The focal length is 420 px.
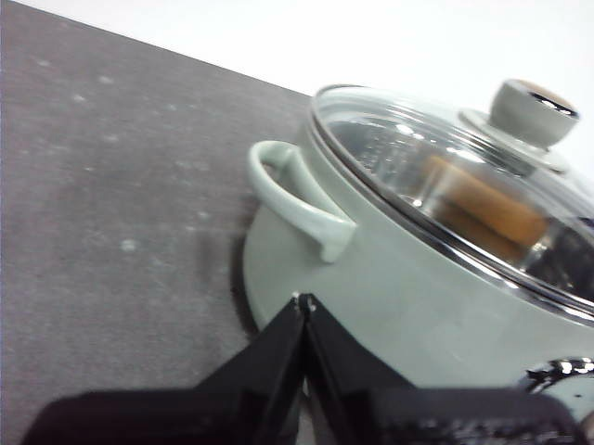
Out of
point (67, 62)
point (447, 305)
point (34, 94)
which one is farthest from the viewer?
point (67, 62)

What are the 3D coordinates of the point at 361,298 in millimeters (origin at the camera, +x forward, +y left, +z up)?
(194, -26, -35)

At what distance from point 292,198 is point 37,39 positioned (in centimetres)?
50.5

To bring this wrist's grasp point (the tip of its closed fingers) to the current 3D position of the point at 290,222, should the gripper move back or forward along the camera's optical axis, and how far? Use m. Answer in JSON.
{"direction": "forward", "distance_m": 0.051}

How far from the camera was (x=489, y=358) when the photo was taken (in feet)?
0.586

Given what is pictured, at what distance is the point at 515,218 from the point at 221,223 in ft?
0.747

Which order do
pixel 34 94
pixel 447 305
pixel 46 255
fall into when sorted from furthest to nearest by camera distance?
pixel 34 94
pixel 46 255
pixel 447 305

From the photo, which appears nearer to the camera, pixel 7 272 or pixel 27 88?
pixel 7 272

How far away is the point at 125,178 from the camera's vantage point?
35.4 cm

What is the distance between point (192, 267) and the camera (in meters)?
0.300

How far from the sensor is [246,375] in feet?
0.275

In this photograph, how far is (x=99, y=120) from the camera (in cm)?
41.5

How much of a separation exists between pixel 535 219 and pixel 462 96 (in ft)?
2.043

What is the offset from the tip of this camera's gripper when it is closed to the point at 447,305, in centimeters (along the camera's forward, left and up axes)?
(4.2, -6.0, -0.7)

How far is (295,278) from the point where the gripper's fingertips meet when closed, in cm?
8.8

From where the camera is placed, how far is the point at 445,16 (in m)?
0.736

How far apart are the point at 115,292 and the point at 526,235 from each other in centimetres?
27.7

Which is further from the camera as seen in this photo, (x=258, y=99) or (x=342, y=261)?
(x=258, y=99)

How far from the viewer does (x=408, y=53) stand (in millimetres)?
767

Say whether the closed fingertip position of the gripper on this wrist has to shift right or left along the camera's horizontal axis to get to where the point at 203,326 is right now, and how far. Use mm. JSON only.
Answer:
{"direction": "left", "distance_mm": 62}

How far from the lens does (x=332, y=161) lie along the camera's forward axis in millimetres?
200

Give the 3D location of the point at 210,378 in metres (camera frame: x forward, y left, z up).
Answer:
(0.083, 0.018, -0.030)

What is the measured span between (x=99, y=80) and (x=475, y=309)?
47.9 cm

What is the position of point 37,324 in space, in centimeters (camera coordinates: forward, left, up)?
(22.2, 14.0, -5.3)

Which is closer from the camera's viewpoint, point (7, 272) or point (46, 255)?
point (7, 272)

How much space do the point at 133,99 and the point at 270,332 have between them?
453mm

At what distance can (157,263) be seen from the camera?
0.290m
